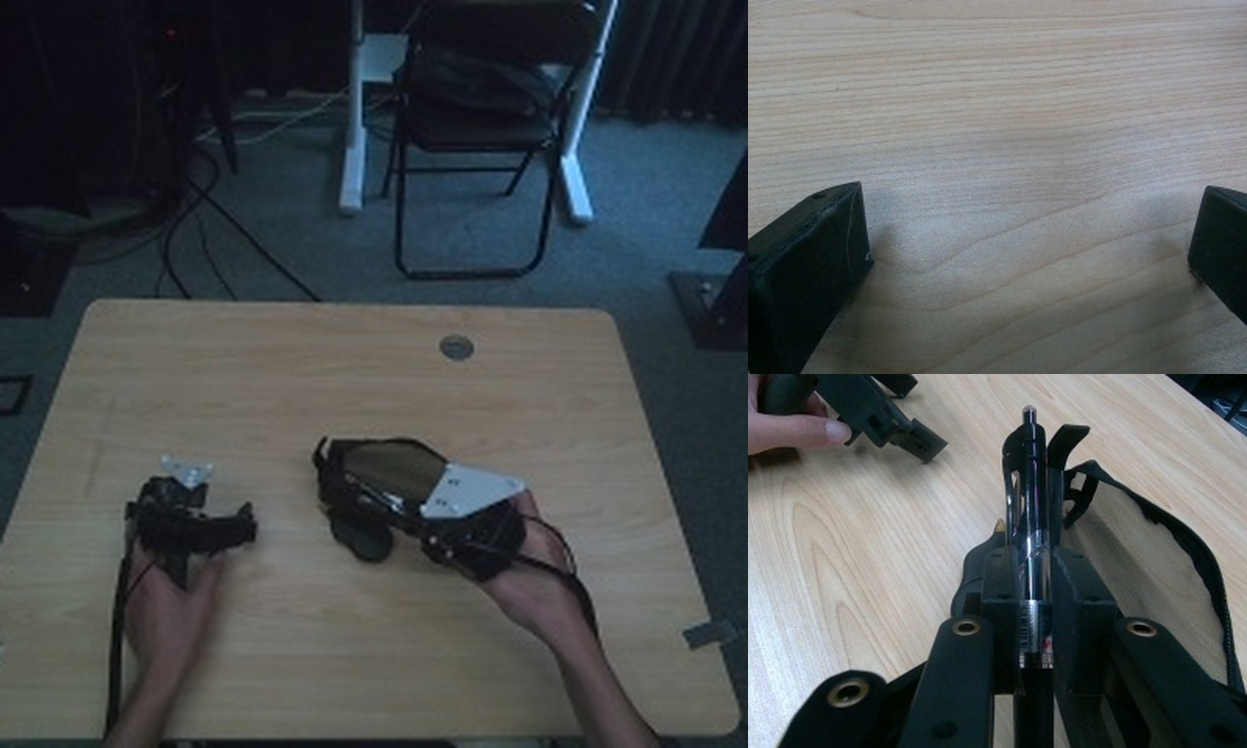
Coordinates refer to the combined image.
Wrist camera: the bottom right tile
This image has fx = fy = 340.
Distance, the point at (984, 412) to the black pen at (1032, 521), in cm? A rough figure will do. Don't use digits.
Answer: twenty-six centimetres
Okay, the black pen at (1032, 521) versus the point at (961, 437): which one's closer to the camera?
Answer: the black pen at (1032, 521)
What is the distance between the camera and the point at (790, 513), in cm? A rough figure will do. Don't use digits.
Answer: twenty-four centimetres
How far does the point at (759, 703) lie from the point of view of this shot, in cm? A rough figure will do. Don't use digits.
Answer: eighteen centimetres
